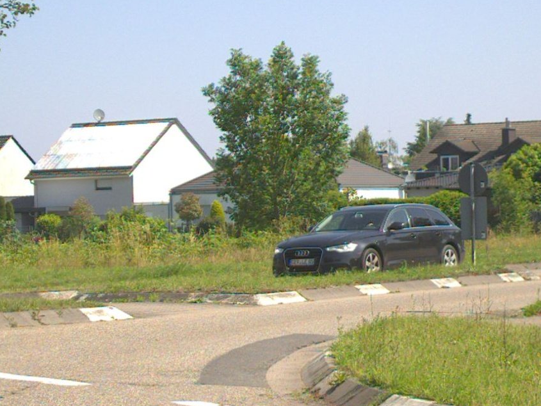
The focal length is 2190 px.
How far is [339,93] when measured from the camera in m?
62.4

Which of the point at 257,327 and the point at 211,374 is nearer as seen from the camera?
the point at 211,374

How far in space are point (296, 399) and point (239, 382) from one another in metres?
1.56

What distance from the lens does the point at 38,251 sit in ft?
166

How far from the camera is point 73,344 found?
70.5 feet

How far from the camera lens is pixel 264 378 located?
18256mm

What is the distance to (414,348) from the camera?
18544 mm

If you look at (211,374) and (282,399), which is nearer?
(282,399)

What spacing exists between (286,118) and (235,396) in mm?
44931

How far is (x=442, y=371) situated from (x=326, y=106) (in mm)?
46027

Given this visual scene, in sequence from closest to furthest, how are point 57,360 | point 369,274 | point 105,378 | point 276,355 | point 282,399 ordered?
point 282,399
point 105,378
point 57,360
point 276,355
point 369,274

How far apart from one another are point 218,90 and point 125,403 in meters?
47.2

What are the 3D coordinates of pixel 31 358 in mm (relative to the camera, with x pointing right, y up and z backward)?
(-2146, -1386, -19635)

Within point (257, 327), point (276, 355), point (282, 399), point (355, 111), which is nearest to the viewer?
point (282, 399)

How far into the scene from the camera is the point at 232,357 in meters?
20.3

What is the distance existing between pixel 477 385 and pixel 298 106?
47054mm

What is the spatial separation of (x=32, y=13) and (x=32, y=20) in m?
0.08

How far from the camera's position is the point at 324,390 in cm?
1707

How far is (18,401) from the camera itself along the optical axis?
15.6m

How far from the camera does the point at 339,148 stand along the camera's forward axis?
62.2 m

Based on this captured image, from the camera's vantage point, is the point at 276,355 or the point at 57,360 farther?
the point at 276,355

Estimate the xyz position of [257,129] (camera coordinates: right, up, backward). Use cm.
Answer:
(-38, 210, -6248)

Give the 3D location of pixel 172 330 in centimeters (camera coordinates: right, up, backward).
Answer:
(-108, -139, -2408)
